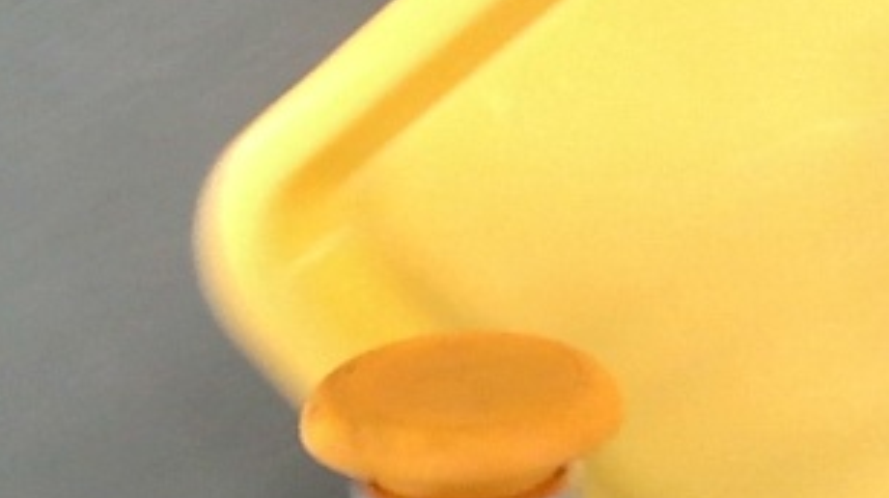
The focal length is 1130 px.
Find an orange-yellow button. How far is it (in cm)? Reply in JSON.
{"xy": [456, 421], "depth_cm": 13.9}
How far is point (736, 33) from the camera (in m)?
0.263
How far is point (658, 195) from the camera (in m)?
0.276
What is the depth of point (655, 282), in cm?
28.3
